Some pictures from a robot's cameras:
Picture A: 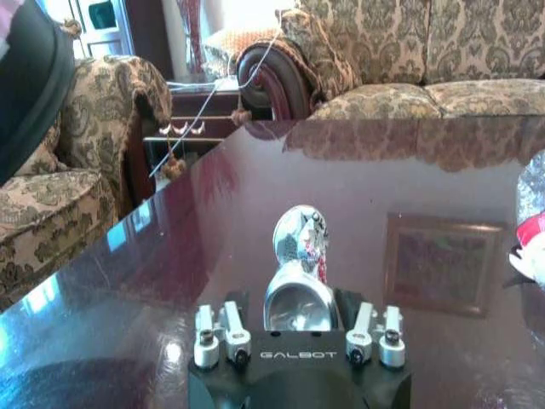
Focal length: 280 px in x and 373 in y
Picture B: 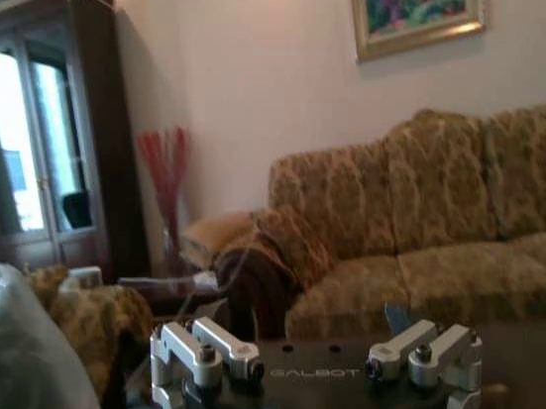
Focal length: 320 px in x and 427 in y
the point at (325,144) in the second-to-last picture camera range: 25 inches
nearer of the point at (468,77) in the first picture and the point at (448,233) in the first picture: the point at (448,233) in the first picture
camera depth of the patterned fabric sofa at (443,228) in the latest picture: 70 inches
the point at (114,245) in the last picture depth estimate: 94 inches
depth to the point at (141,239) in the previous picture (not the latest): 15 inches
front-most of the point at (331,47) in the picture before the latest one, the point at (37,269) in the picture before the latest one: the point at (37,269) in the picture before the latest one
